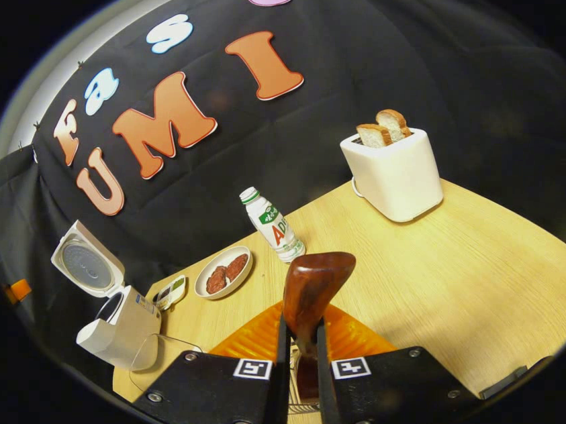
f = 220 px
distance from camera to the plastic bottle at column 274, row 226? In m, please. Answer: 0.423
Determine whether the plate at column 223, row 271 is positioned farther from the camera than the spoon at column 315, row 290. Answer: yes
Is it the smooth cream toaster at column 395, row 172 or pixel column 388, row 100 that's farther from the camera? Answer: pixel column 388, row 100
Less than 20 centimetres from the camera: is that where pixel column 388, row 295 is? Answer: no
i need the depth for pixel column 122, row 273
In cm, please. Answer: 47.4
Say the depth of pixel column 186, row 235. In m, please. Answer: 0.842
